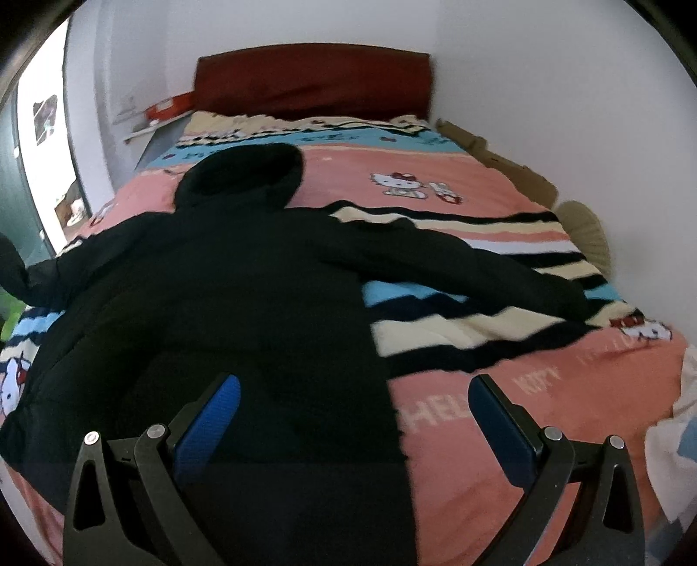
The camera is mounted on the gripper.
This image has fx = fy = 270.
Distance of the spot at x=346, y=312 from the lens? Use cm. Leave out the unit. 30.3
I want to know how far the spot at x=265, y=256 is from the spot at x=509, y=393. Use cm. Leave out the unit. 37.8
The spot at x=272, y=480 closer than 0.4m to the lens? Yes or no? Yes.
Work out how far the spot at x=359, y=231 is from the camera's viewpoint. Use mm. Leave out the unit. 407
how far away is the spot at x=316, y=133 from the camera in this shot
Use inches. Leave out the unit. 43.6
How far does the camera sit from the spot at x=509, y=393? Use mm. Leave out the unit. 246
